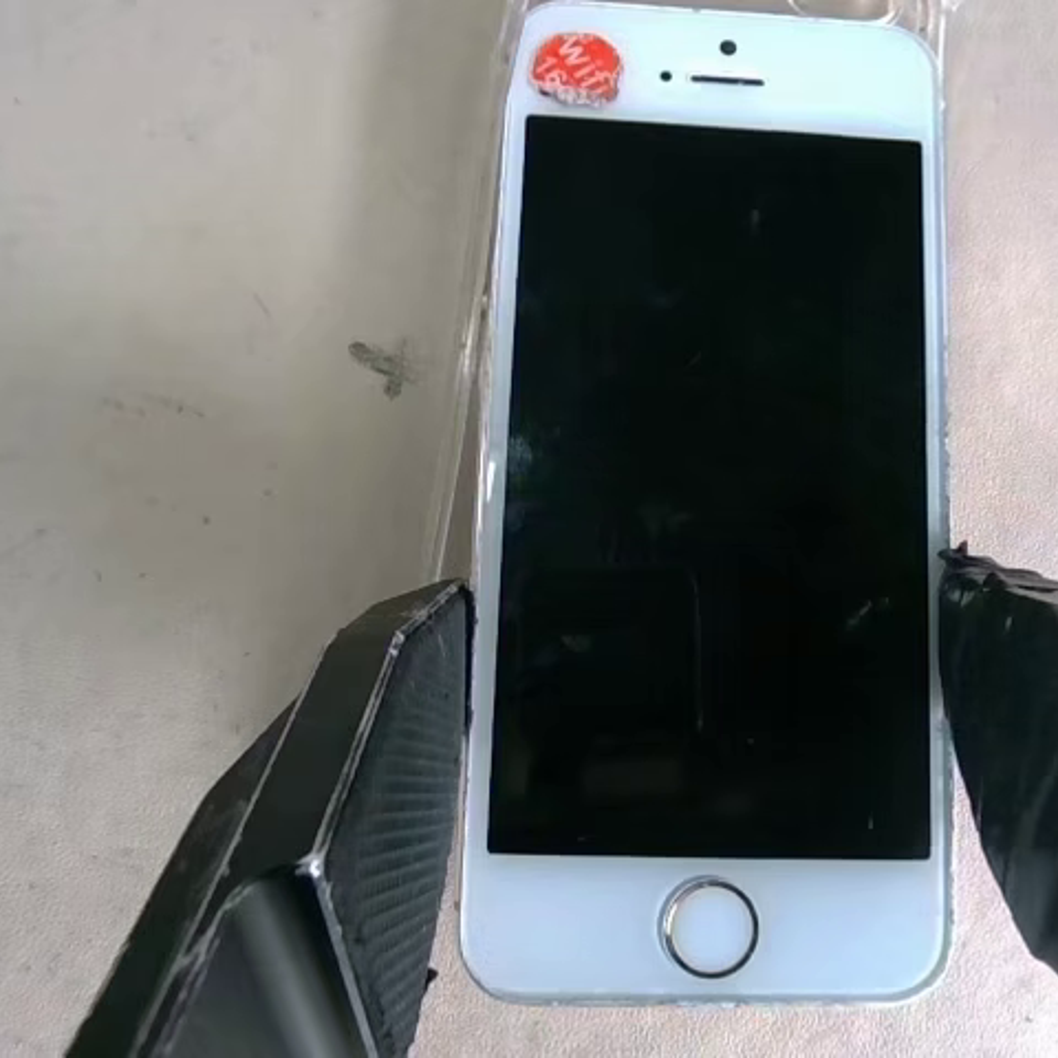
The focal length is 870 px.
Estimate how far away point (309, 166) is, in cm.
11.9
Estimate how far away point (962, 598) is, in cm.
9.3
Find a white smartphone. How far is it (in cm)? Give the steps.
Pixel: (708, 486)
Endpoints: (477, 501), (946, 501)
Size in pixels = 946 - 477 = 469 px
Physical size ≈ 5.5 cm
Depth = focal length · physical size / size in pixels = 870 · 5.5 / 469 = 10.2 cm
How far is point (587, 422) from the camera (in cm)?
9.9
